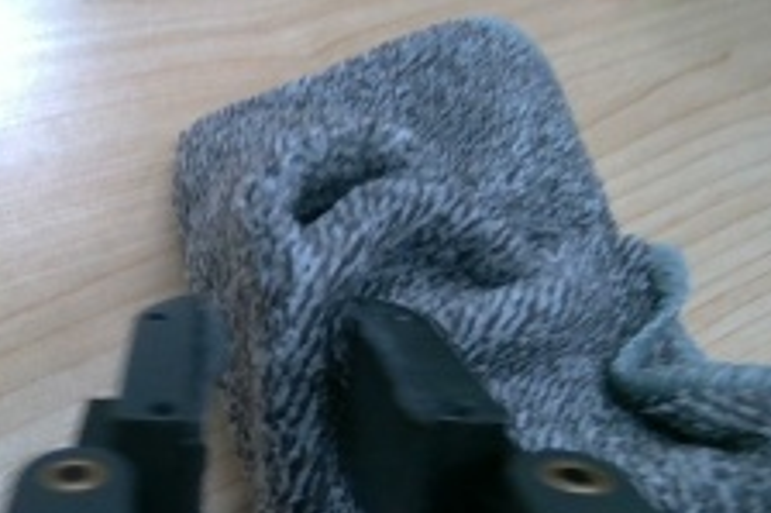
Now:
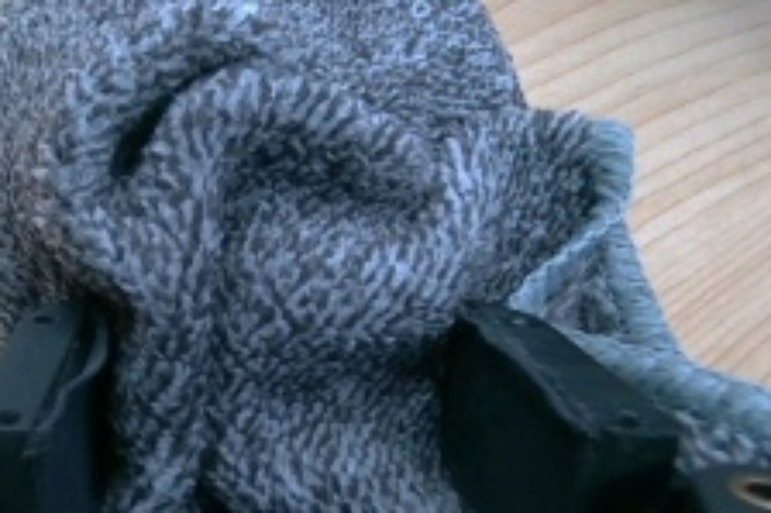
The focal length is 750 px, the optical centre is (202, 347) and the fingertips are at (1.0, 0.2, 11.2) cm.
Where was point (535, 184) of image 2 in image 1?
[613, 281]
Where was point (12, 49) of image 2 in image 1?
[209, 155]
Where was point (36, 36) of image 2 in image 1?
[231, 143]
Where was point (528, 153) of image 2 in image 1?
[604, 258]
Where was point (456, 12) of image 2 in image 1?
[552, 148]
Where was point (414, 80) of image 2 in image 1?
[513, 204]
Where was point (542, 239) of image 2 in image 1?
[625, 323]
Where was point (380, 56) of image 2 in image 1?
[484, 185]
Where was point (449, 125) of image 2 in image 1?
[543, 239]
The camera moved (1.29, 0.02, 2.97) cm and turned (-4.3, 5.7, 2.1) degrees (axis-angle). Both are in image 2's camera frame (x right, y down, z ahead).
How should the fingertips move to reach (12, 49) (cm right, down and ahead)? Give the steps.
Match in image 1: (209, 155)
Lens distortion: small
Corrected for the turn = (209, 155) rotated by (4.3, -5.7, -2.1) degrees = (125, 94)
Disparity in x = 125 - 12 = 113 px
Pixels from centre = 125 - 202 = -77 px
Depth = (focal length * move right - pixels from centre * move ahead) / disparity = (750 * 1.29 - (-77) * 2.97) / 113 = (967.5 - (-228.69)) / 113 = 1196.19 / 113 = 10.6 cm
Right of the camera = (x - centre x) * depth / focal length = (12 - 202) * 10.6 / 750 = -2.7 cm
Down from the camera = (y - centre y) * depth / focal length = (49 - 347) * 10.6 / 750 = -4.2 cm
Offset = (right, down, depth) - fingertips = (-2.7, -4.2, 10.6) - (1.0, 0.2, 11.2) = (-3.7, -4.4, -0.6) cm
Between the fingers? no
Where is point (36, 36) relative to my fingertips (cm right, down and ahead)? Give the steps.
Match in image 1: (231, 143)
Lens distortion: small
Corrected for the turn = (231, 143) rotated by (4.3, -5.7, -2.1) degrees = (147, 81)
Disparity in x = 147 - 36 = 111 px
Pixels from centre = 147 - 202 = -55 px
Depth = (focal length * move right - pixels from centre * move ahead) / disparity = (750 * 1.29 - (-55) * 2.97) / 111 = (967.5 - (-163.35)) / 111 = 1130.85 / 111 = 10.2 cm
Right of the camera = (x - centre x) * depth / focal length = (36 - 202) * 10.2 / 750 = -2.3 cm
Down from the camera = (y - centre y) * depth / focal length = (36 - 347) * 10.2 / 750 = -4.2 cm
Offset = (right, down, depth) - fingertips = (-2.3, -4.2, 10.2) - (1.0, 0.2, 11.2) = (-3.3, -4.4, -1.0) cm
Between the fingers? no
